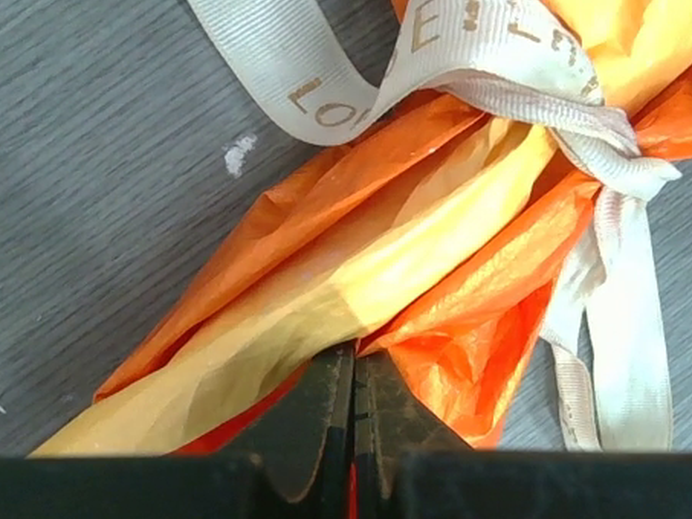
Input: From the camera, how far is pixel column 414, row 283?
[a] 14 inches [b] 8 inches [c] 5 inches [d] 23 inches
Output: [c]
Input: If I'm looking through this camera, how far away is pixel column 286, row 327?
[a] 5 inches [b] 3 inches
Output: [a]
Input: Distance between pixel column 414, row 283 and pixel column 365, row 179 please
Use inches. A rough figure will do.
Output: 1 inch
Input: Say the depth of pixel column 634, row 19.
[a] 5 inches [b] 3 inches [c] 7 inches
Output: [a]
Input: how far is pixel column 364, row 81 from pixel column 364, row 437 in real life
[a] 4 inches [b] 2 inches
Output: [a]
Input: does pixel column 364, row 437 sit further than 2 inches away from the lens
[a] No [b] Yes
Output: [b]
